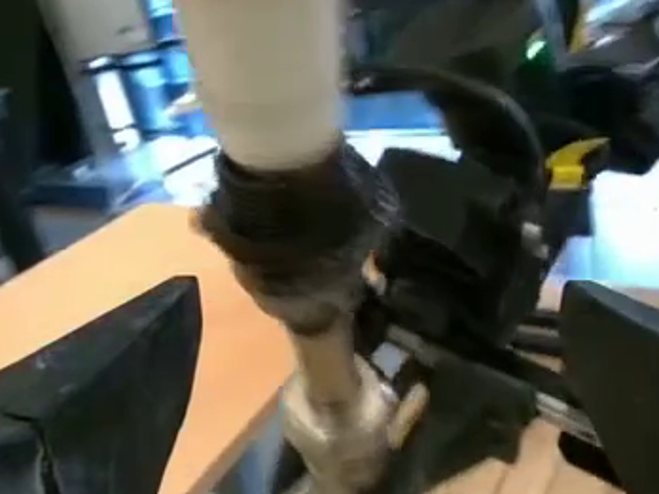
| side shift to align with the black socket seen at <290, 216> | 16mm left. |
| forward gap from the jaw tips along the approach axis to the black socket seen at <290, 216> | 42mm. |
